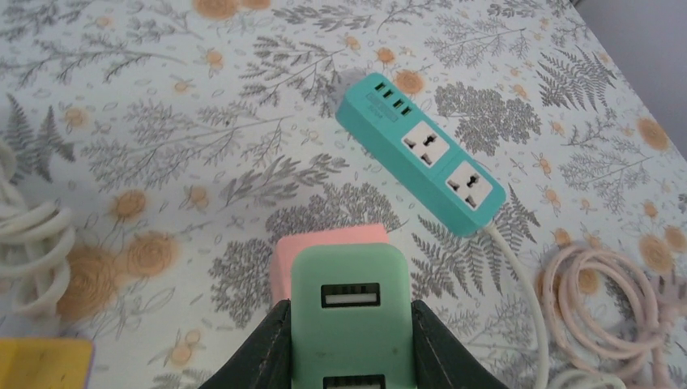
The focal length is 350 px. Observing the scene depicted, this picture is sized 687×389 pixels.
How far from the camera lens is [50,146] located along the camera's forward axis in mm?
243

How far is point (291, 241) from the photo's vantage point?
0.17 m

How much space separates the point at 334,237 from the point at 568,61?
1.460 ft

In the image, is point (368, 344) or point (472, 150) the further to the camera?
point (472, 150)

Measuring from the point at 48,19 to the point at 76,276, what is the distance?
0.21 meters

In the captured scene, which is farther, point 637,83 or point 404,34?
point 637,83

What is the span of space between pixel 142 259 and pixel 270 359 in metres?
0.20

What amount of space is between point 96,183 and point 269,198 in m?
0.12

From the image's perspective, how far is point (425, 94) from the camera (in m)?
0.36

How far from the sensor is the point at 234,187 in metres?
0.27

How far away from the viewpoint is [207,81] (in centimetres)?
29.7

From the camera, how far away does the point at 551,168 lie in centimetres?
36.5

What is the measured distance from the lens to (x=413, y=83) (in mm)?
360

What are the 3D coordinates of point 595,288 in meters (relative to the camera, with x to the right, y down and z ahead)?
(0.230, 0.088, 0.319)

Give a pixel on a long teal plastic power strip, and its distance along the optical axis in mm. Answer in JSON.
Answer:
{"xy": [421, 162], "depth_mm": 285}

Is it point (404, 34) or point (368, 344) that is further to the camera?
point (404, 34)

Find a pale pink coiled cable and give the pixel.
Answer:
[599,300]

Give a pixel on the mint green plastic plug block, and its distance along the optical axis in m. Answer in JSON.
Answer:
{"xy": [348, 275], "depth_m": 0.077}

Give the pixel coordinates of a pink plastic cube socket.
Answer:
[324, 239]

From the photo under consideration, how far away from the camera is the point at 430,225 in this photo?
299 millimetres

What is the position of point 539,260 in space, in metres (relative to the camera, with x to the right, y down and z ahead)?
(0.177, 0.061, 0.315)
